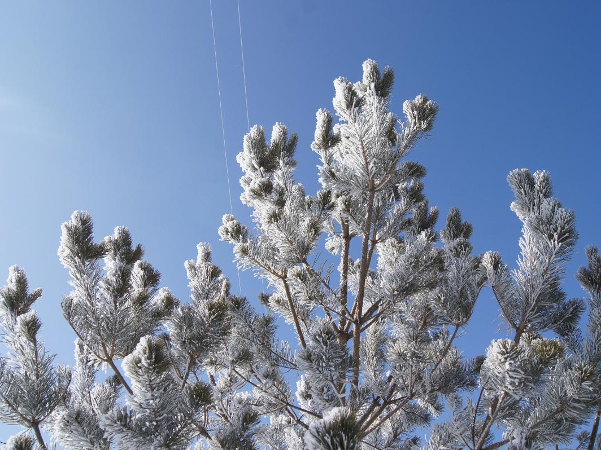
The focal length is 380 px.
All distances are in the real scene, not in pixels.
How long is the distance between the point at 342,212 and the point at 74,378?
2386 mm

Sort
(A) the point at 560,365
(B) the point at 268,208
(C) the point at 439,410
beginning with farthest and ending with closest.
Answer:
(C) the point at 439,410
(B) the point at 268,208
(A) the point at 560,365

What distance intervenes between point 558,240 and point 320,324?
178 centimetres

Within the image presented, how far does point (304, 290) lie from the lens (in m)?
3.21

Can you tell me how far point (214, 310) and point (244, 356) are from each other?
36.5 inches

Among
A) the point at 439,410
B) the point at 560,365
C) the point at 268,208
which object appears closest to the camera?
the point at 560,365

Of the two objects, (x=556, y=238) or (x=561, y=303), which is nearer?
(x=556, y=238)

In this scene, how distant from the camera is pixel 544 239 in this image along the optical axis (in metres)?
2.17

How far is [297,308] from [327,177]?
1.20 meters

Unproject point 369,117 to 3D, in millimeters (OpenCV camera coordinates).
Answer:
(565, -889, 3078)

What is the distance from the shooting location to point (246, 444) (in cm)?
224

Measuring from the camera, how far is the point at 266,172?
3880 mm

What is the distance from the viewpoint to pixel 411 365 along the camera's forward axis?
2.85 metres

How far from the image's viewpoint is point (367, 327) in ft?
11.5

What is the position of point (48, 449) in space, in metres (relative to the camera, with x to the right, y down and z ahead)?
(-1.36, 1.21, 2.06)

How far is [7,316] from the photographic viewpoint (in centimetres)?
245

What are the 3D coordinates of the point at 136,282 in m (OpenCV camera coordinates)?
(-1.24, 0.44, 2.87)

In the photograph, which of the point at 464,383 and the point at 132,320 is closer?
the point at 132,320

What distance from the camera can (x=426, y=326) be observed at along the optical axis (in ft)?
10.9

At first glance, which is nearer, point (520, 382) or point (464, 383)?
point (520, 382)

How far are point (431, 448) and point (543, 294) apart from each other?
1.66 m

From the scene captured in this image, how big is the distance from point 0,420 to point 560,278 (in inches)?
128

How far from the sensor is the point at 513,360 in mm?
1861
